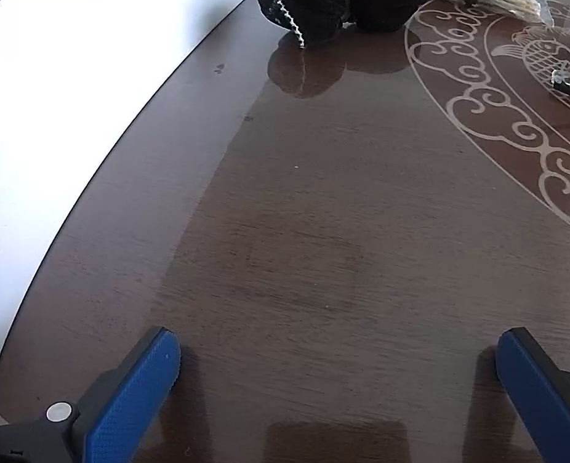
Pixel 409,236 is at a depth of 14 cm.
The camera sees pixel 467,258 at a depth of 13 cm.
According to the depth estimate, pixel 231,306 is 13 cm from the camera.
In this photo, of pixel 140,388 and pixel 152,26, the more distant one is pixel 152,26.
